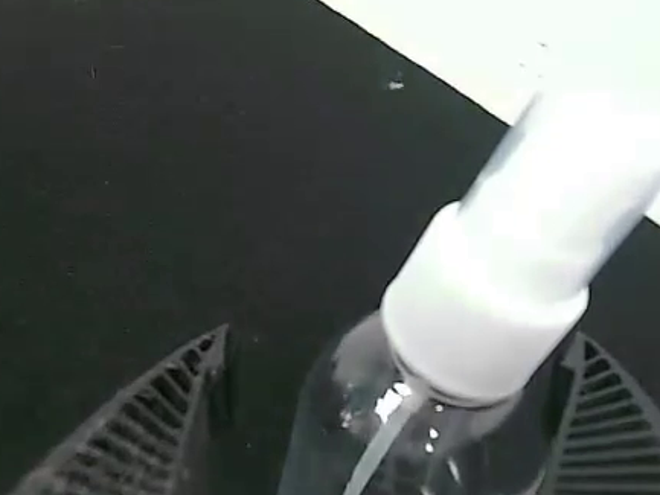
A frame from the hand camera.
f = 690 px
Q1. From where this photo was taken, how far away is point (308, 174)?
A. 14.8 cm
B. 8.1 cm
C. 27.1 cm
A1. C

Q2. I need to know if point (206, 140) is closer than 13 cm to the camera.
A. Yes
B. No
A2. B

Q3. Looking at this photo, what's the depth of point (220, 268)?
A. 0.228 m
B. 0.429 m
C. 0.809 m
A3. A

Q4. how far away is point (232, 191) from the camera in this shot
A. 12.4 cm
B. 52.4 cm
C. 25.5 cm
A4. C

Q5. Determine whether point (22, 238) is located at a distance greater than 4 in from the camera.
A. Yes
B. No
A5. A

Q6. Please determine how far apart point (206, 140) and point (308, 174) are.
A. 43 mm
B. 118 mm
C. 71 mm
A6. A

